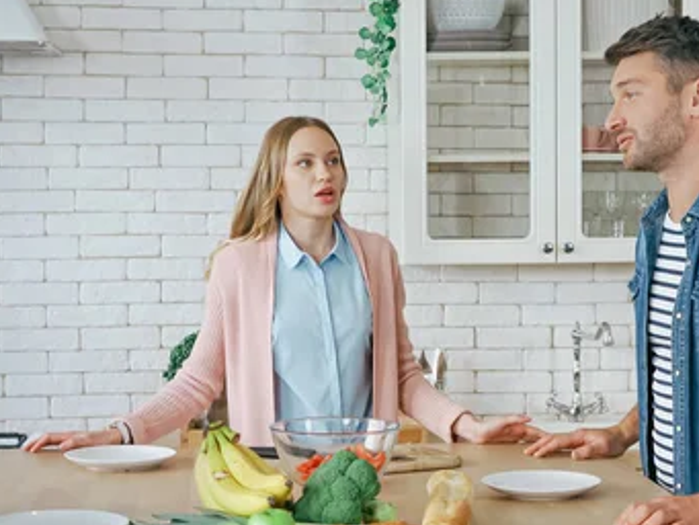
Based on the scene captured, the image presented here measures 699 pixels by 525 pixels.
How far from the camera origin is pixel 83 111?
15.4ft

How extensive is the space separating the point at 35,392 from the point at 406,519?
2.70 meters

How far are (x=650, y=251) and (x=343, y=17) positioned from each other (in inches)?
83.1

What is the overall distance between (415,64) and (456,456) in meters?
2.03

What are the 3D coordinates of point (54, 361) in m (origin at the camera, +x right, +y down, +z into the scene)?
(-0.93, 0.31, 4.70)

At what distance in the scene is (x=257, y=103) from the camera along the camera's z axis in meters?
4.74

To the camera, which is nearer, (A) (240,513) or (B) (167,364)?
(A) (240,513)

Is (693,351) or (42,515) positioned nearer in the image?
(42,515)

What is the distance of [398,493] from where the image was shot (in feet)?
8.02

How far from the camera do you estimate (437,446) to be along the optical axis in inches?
117

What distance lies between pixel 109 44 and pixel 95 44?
0.15ft

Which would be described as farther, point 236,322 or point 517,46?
point 517,46

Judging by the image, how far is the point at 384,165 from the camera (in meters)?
4.79

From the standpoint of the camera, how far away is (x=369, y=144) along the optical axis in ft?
15.7

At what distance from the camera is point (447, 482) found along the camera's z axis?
2172 millimetres

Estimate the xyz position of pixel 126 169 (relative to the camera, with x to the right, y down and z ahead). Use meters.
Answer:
(-0.70, -0.29, 4.72)

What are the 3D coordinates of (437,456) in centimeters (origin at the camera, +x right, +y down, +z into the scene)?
(16, 36, 273)

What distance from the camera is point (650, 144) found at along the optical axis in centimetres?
276

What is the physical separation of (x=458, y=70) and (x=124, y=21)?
3.49 ft

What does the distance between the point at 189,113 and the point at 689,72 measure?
227 cm

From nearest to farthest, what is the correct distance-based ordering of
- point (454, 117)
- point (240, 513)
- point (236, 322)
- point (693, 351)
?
point (240, 513) < point (693, 351) < point (236, 322) < point (454, 117)

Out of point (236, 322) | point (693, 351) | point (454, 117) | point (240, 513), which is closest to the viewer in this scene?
point (240, 513)

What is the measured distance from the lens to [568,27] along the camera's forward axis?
4.54 m
